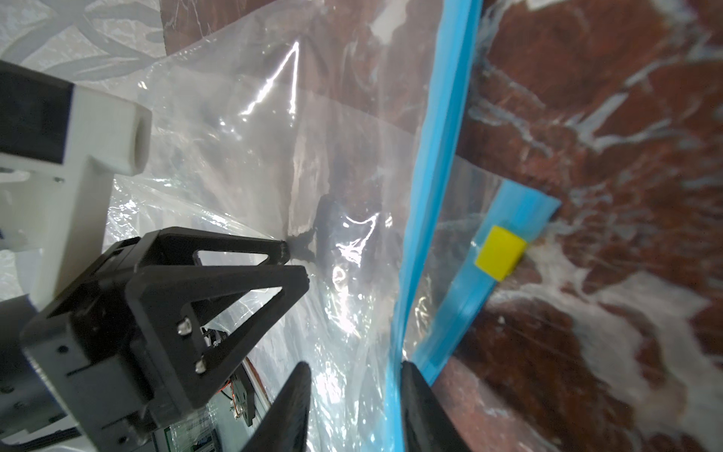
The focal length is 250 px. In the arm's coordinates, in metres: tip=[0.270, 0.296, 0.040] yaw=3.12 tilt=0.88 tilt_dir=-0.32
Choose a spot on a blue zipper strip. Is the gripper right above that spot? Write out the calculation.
Blue zipper strip: at (523, 209)
Going straight down, the gripper lands at: (399, 342)
Error right in the picture ≈ 0.038 m
Error up in the picture ≈ 0.059 m
Picture right, in the arm's axes = (cos(yaw), sin(yaw)) = (cos(3.12), sin(3.12)) = (-1.000, 0.022)
Picture up, in the arm's axes = (-sin(yaw), cos(yaw)) = (-0.022, -1.000)
Move = error right · picture right + error up · picture up = 0.038 · (-1.000, 0.022) + 0.059 · (-0.022, -1.000) = (-0.039, -0.058) m
New position = tip + move = (0.270, 0.296) + (-0.039, -0.058) = (0.231, 0.238) m
Length of the move = √((-0.039)² + (-0.058)²) = 0.070 m
Lined up (within 0.02 m)? 0.070 ≥ 0.02, so no
